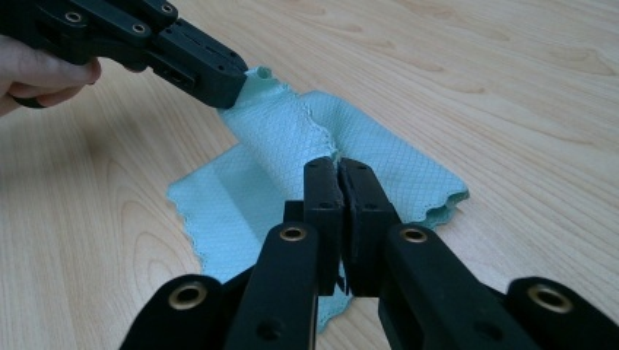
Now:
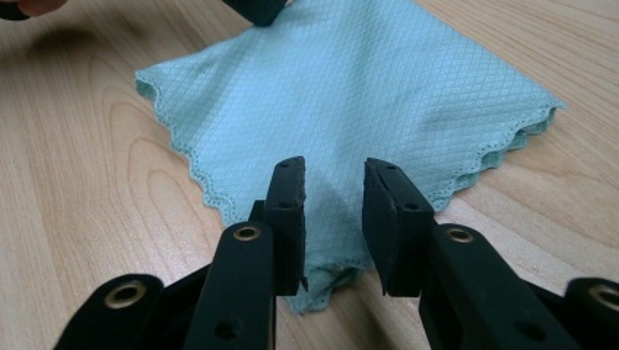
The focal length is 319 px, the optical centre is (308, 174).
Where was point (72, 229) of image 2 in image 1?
[90, 310]
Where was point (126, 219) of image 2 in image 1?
[130, 301]
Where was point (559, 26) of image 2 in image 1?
[470, 128]
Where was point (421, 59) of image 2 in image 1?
hidden
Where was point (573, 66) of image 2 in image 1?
[477, 163]
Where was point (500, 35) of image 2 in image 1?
[424, 136]
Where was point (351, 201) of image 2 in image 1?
hidden
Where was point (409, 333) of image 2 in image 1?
out of view
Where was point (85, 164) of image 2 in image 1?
[102, 254]
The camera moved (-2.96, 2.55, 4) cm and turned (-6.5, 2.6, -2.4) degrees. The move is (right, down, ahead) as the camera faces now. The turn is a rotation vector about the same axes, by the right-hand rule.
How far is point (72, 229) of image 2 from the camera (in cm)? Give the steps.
In image 1: (90, 310)
Lens distortion: small
Without the rotation = (90, 310) rotated by (6.5, -2.6, 2.4) degrees = (73, 263)
Shift in y = 263 - 229 = 34 px
Pixels from centre = 263 - 174 = 89 px
Depth = (focal length * move down - pixels from centre * move ahead) / shift = (319 * 2.55 - 89 * 4) / 34 = (813.45 - 356) / 34 = 457.45 / 34 = 13.5 cm
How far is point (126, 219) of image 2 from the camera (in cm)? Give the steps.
In image 1: (130, 301)
Lens distortion: small
Without the rotation = (130, 301) rotated by (6.5, -2.6, 2.4) degrees = (113, 256)
Shift in y = 256 - 219 = 37 px
Pixels from centre = 256 - 174 = 82 px
Depth = (focal length * move down - pixels from centre * move ahead) / shift = (319 * 2.55 - 82 * 4) / 37 = (813.45 - 328) / 37 = 485.45 / 37 = 13.1 cm
